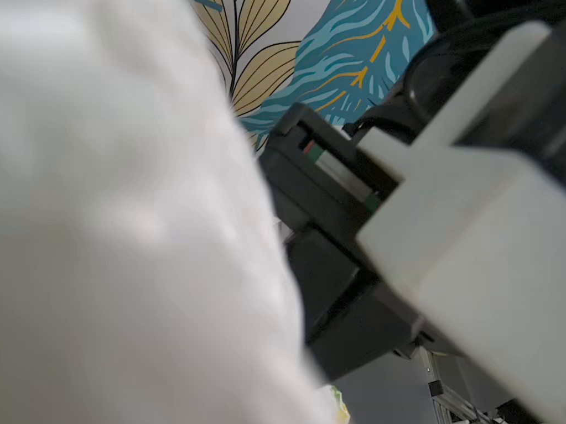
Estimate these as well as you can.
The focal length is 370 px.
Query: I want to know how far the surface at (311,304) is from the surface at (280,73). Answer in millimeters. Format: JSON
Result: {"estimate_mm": 632}
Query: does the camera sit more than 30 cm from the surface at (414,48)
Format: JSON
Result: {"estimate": true}
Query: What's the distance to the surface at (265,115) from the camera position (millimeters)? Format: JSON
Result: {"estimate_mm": 743}
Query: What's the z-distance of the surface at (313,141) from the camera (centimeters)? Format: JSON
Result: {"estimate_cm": 12.7}
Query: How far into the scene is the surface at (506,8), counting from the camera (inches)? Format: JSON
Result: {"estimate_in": 5.2}
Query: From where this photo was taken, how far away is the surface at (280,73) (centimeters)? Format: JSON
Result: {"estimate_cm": 69.7}
